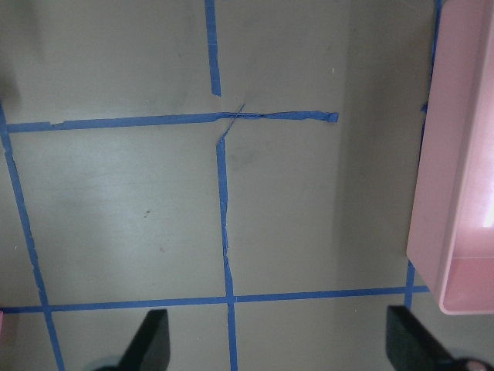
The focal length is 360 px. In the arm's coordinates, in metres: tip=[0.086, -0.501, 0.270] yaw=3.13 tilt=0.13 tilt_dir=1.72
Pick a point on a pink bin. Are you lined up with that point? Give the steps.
Pink bin: pixel (450, 249)
Spot straight below the gripper: (255, 182)
Offset right in the image ≈ 0.185 m
Offset up in the image ≈ -0.050 m
Image right, in the arm's axes = (cos(yaw), sin(yaw)) = (cos(3.13), sin(3.13)) = (-1.000, 0.012)
Image up, in the arm's axes = (-sin(yaw), cos(yaw)) = (-0.012, -1.000)
Move = offset right × image right + offset up × image up = 0.185 × (-1.000, 0.012) + (-0.050) × (-0.012, -1.000) = (-0.184, 0.052) m
Goal = tip + move = (0.086, -0.501) + (-0.184, 0.052) = (-0.098, -0.449) m
Distance to move = √((-0.184)² + 0.052²) = 0.191 m
Lined up (within 0.02 m)? 0.191 ≥ 0.02, so no
